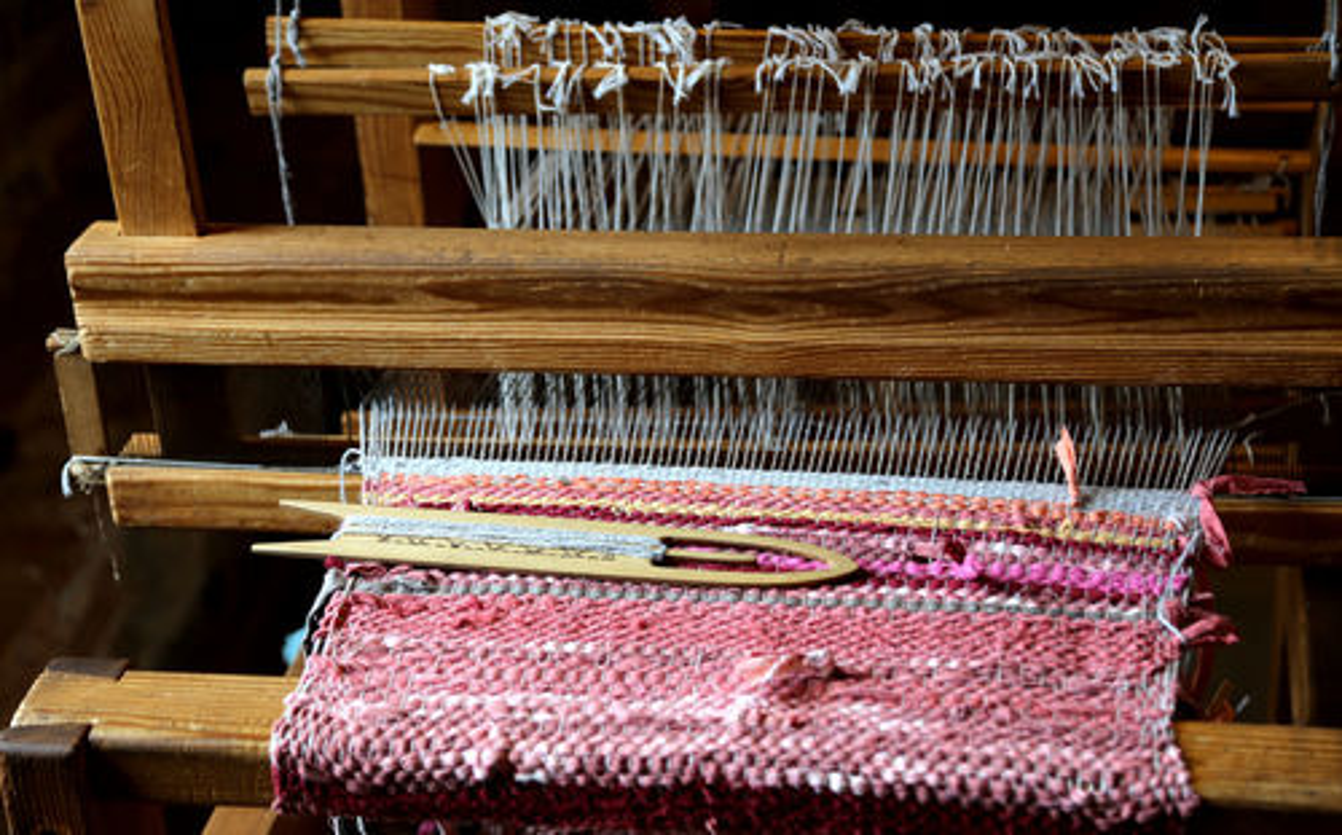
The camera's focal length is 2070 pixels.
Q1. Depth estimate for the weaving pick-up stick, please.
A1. 1.27 m

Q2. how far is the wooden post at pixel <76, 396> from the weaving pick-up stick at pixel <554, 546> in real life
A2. 0.34 m

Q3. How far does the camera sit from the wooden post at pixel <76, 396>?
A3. 1.34 m

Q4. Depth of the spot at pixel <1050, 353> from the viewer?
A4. 1.25 m

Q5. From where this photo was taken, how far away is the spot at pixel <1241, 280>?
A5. 1.22 m

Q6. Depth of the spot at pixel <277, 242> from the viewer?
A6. 1.27 m

